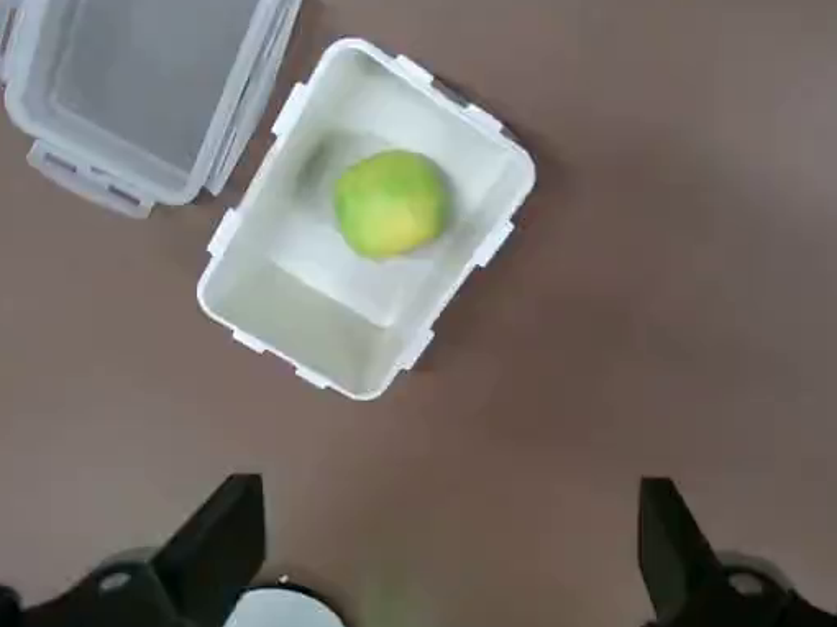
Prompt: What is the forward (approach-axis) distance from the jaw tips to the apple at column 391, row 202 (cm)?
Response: 30.6 centimetres

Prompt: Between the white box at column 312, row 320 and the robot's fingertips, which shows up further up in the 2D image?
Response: the white box at column 312, row 320

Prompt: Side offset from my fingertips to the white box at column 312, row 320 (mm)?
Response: left: 138 millimetres

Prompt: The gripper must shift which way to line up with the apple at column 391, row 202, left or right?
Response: left

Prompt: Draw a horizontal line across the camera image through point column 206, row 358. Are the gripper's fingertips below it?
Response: yes

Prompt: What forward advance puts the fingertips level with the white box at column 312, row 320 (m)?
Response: 0.348 metres

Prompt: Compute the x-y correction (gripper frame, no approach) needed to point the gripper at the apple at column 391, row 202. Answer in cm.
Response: left: 6.6 centimetres / up: 6.7 centimetres

